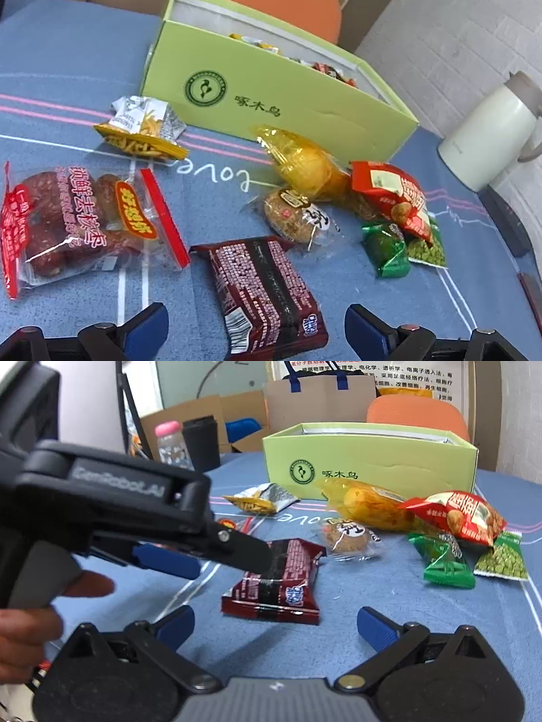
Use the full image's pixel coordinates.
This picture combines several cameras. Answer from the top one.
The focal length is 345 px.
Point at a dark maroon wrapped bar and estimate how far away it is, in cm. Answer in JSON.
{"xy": [262, 294], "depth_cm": 18.9}
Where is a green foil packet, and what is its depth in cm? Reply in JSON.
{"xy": [386, 250], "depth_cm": 28.1}
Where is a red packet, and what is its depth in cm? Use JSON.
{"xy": [391, 192], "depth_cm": 28.8}
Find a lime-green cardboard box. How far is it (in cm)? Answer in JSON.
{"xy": [276, 96], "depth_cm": 29.2}
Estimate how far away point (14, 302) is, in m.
0.140
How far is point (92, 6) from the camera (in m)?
0.385
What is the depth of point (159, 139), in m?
0.221
